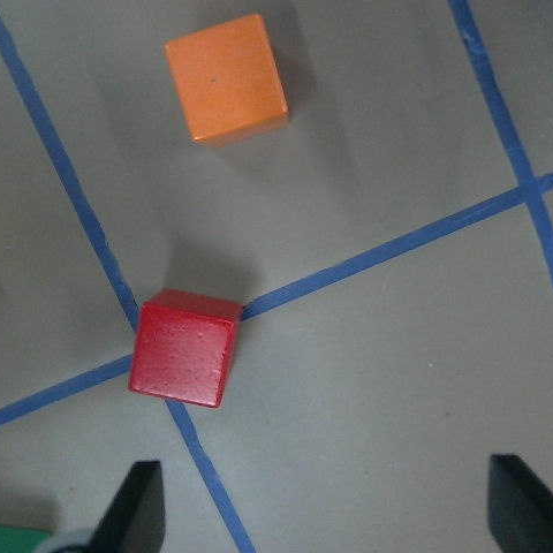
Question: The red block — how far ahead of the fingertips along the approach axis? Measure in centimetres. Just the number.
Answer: 11.9

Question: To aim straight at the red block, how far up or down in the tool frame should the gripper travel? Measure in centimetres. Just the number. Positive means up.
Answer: +1.9

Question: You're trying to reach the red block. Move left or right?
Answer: left

